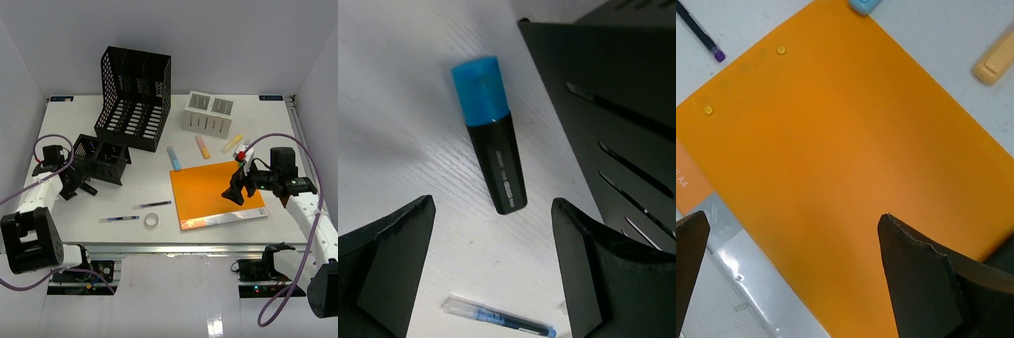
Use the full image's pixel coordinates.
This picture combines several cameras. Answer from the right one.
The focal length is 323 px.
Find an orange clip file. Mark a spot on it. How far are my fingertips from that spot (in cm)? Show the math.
Where the fingertips would meet: at (792, 222), depth ≈ 14.9 cm
Orange clip file: at (856, 174), depth ≈ 27.8 cm
Ahead = object depth - fingertip depth = 27.8 - 14.9 = 12.9 cm
Right of the fingertips ≈ 5.0 cm
Down from the fingertips ≈ -2.7 cm
Distance = √(ahead² + right² + down²) = √(12.9² + 5.0² + (-2.7)²) = 14.1 cm
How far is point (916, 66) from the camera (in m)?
0.291
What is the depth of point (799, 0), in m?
0.313
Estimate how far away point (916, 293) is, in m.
0.103
